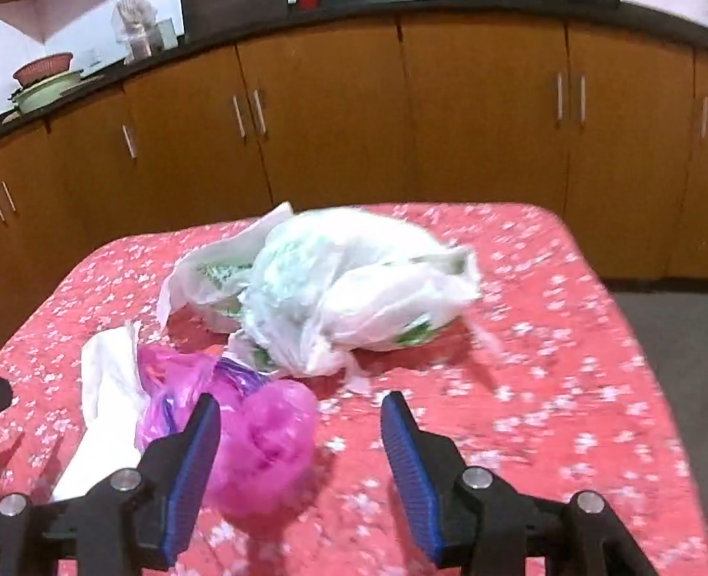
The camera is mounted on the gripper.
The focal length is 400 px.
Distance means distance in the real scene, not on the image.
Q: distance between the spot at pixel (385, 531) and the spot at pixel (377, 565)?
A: 1.6 centimetres
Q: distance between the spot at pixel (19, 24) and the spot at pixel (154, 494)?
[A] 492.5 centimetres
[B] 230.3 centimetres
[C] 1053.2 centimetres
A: B
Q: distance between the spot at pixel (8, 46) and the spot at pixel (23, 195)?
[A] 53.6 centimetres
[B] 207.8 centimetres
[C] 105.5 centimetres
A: C
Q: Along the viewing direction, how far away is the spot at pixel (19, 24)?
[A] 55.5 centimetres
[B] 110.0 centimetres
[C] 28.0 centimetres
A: B
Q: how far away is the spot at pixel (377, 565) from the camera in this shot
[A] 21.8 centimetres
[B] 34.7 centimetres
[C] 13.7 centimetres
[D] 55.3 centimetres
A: C
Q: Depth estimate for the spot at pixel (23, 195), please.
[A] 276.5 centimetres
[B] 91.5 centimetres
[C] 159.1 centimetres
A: B
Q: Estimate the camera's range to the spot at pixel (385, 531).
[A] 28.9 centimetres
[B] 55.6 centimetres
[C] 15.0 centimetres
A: C
